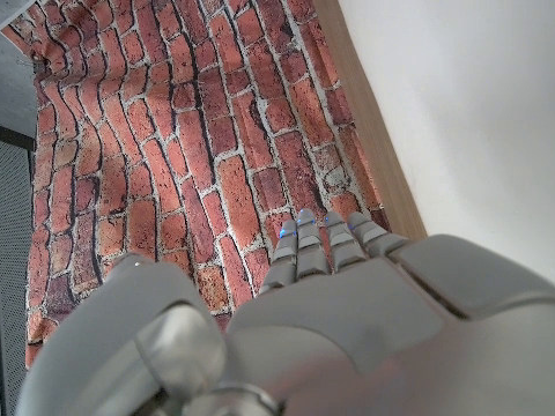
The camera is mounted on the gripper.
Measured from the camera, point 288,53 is 0.676 meters away.
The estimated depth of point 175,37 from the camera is 0.771 meters.
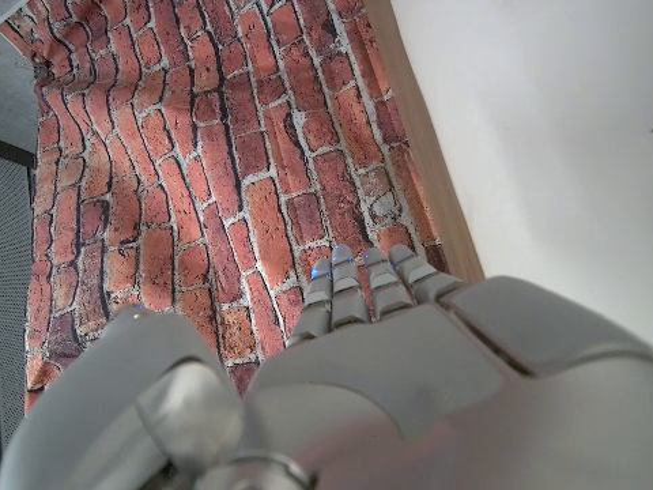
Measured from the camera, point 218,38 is 0.746 meters away.
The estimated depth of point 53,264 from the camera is 0.614 meters.
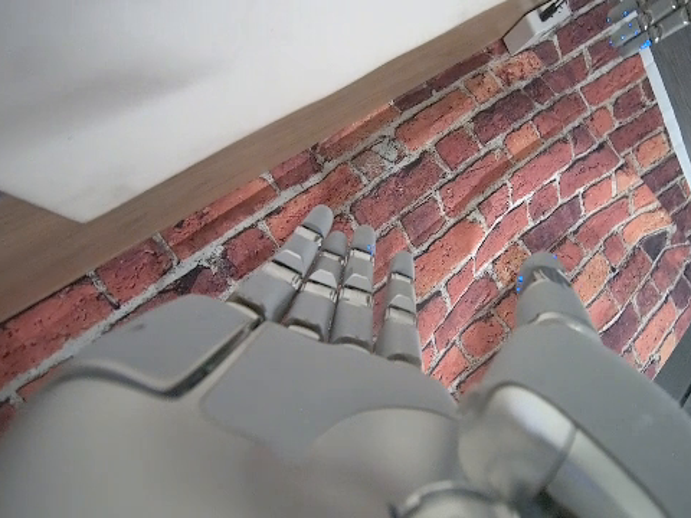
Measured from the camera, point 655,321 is 0.725 meters away.
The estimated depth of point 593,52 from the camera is 0.796 meters.
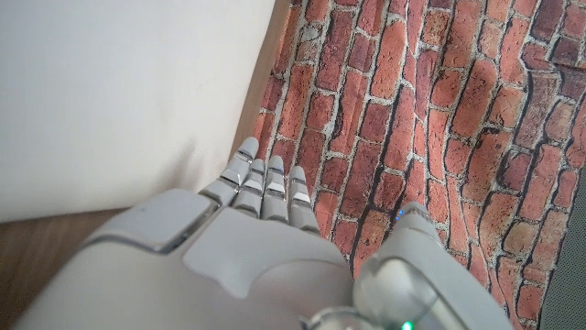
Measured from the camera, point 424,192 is 0.523 meters away.
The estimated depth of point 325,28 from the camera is 0.535 meters.
